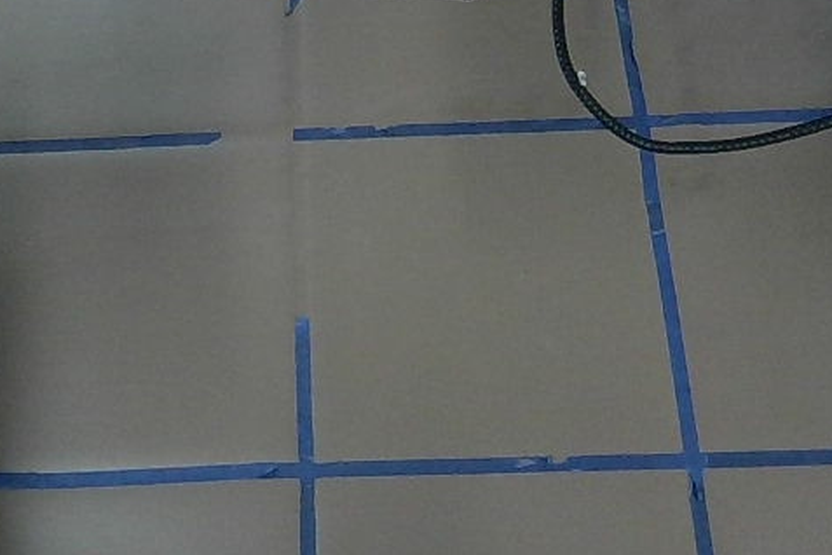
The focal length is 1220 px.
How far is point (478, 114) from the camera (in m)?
0.881
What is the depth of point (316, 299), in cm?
83.2
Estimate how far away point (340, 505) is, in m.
0.772
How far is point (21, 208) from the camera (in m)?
0.870
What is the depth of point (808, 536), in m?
0.749
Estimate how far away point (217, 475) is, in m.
0.788
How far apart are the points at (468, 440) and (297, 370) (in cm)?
12.0
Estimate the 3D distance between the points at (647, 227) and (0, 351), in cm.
45.2
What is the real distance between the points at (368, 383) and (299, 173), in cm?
15.8
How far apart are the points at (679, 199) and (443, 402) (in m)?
0.220
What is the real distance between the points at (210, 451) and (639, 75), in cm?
40.8
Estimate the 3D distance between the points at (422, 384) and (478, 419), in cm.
4.2
